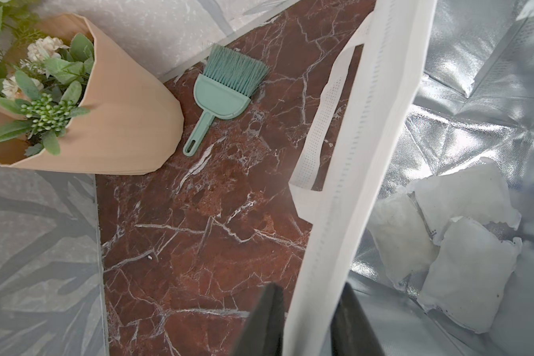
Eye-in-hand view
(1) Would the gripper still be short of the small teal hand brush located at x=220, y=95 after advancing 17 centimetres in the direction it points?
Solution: Yes
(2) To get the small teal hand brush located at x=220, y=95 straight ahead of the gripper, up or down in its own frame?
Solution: Down
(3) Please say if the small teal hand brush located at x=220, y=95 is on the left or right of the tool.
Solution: Left
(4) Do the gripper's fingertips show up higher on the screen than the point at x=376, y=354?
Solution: Yes
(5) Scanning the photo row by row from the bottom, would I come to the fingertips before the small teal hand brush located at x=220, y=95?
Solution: Yes
